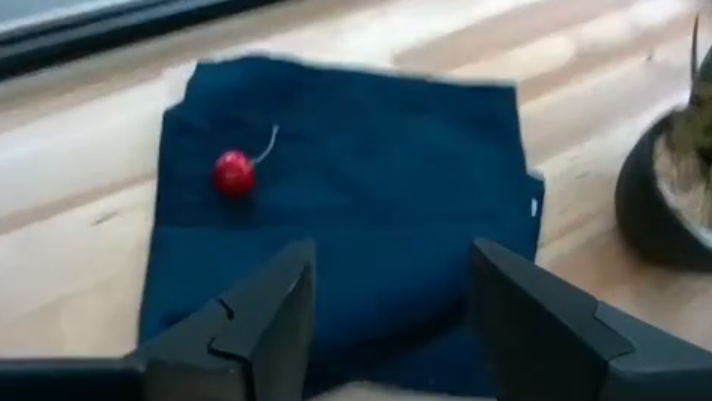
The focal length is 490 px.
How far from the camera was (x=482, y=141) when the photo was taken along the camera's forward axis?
31.5cm

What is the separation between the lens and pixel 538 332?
75 mm

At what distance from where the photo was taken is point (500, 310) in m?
0.088

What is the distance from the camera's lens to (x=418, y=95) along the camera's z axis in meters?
0.324

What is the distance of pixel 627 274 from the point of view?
29.9 cm

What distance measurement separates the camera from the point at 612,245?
0.305m

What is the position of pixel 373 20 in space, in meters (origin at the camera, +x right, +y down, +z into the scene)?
(0.012, -0.131, 0.348)

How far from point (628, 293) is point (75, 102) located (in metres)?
0.350

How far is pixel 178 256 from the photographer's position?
0.250 m

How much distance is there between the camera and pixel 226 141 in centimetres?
28.2

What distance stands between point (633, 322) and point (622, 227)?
0.898 feet

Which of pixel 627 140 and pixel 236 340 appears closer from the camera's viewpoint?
pixel 236 340

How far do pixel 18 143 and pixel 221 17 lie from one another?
145 mm

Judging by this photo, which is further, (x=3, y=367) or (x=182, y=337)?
(x=182, y=337)

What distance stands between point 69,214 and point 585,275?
296 millimetres

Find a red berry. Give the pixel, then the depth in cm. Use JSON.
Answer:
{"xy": [233, 173], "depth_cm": 26.4}

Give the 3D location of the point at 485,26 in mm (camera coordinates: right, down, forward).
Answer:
(99, -133, 364)

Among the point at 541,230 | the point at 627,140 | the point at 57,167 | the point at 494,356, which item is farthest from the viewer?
the point at 627,140
